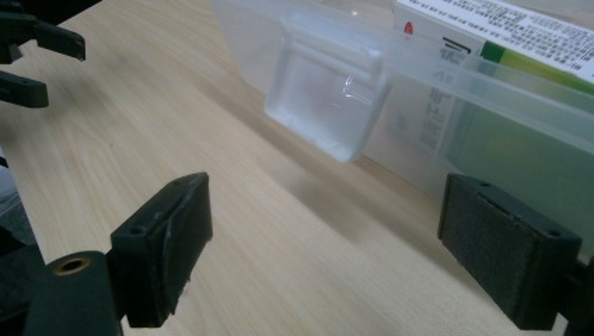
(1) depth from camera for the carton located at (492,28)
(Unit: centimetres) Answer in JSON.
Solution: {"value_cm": 12.6}
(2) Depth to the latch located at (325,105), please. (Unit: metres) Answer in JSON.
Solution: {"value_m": 0.157}
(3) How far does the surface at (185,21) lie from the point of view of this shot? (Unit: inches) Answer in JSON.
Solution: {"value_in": 14.7}
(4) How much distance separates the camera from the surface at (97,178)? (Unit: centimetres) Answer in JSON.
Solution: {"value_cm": 25.6}
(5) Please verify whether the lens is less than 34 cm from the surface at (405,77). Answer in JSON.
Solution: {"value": true}
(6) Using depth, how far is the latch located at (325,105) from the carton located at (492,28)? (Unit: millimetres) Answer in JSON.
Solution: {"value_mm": 78}
